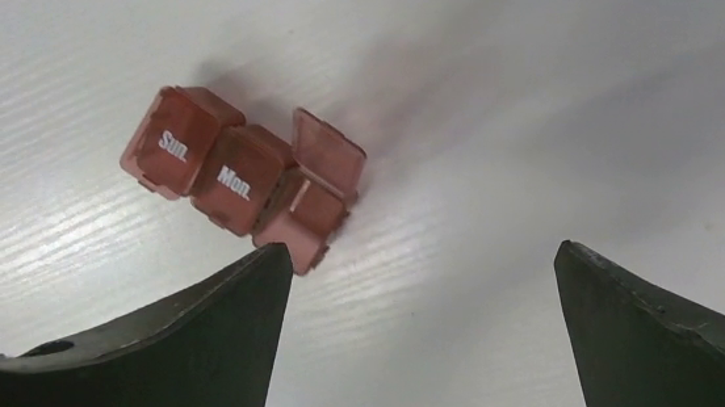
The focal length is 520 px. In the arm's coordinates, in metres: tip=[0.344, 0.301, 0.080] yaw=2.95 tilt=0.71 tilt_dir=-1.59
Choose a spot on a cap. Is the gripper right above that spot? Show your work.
Cap: at (181, 125)
Where the gripper would land: (447, 206)
Offset right in the image ≈ -0.098 m
Offset up in the image ≈ 0.035 m
Image right, in the arm's axes = (cos(yaw), sin(yaw)) = (cos(2.95), sin(2.95)) = (-0.982, 0.190)
Image up, in the arm's axes = (-sin(yaw), cos(yaw)) = (-0.190, -0.982)
Move = offset right × image right + offset up × image up = -0.098 × (-0.982, 0.190) + 0.035 × (-0.190, -0.982) = (0.090, -0.053) m
Target = tip + move = (0.344, 0.301) + (0.090, -0.053) = (0.434, 0.248) m
Distance to move = √(0.090² + (-0.053)²) = 0.104 m
Lined up (within 0.02 m)? 0.104 ≥ 0.02, so no
